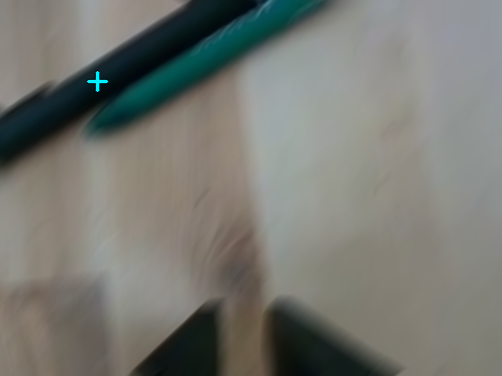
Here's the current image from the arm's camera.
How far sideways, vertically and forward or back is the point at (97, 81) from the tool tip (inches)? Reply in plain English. Approximately 1.6 in to the left, 2.1 in up and 1.7 in forward.
